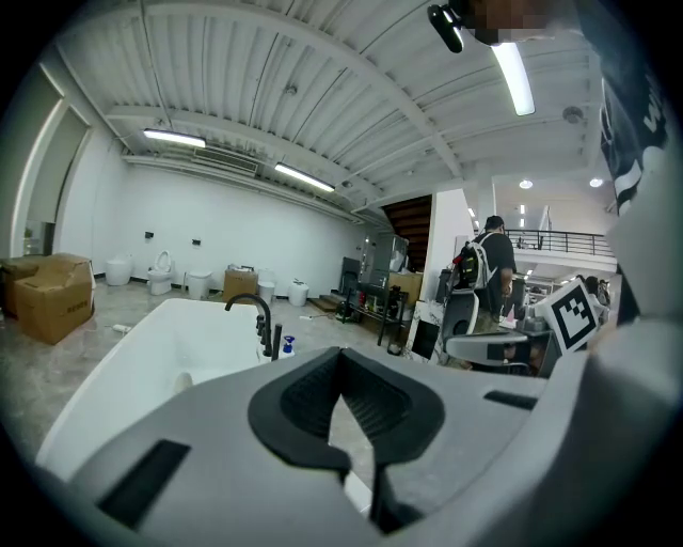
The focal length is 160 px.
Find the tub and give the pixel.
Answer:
(160, 343)

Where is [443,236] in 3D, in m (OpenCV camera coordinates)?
(1.846, -0.636, 2.607)

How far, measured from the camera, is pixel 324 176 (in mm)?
3048

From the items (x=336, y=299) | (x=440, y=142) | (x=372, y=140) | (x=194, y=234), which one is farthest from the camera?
(x=336, y=299)

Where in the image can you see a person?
[486, 267]

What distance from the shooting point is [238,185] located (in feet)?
9.517

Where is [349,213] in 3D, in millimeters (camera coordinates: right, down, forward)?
(215, -1607, 4263)

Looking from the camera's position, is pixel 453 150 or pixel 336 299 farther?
pixel 336 299

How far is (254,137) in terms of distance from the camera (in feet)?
5.683

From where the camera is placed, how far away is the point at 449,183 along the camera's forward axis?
6.652ft

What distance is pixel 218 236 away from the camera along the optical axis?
2890mm

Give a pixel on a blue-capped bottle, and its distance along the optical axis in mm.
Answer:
[287,346], 479 mm

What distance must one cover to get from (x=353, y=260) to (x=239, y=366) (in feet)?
13.714

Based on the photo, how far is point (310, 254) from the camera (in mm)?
4156

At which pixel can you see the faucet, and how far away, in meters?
(268, 337), 0.659 meters

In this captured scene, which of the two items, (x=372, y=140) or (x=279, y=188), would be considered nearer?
(x=372, y=140)

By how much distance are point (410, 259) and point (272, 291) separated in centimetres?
367.8

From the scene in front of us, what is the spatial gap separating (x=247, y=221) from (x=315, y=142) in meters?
2.226

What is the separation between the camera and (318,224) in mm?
4199

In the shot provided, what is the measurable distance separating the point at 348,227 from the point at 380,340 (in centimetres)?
349.1

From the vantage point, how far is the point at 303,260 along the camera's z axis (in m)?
4.066
